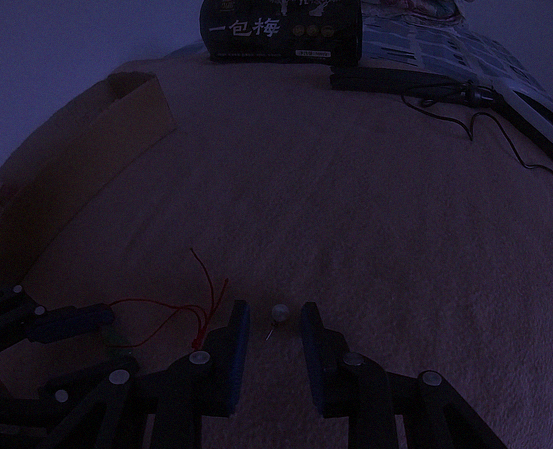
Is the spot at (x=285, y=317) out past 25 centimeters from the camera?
Nope.
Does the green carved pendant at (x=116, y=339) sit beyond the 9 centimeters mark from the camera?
Yep.
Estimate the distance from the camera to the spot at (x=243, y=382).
10.7 centimeters.
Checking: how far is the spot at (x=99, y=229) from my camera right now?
17.9 centimeters.
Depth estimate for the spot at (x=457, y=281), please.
12.1 centimeters.
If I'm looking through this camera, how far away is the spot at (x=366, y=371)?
6.8 centimeters.
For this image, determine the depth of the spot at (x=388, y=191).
16.7 centimeters.
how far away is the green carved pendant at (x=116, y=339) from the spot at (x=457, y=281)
19.9 centimeters.
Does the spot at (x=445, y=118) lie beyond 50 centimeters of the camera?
Nope.
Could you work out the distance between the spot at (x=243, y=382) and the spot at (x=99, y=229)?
16.2 centimeters.
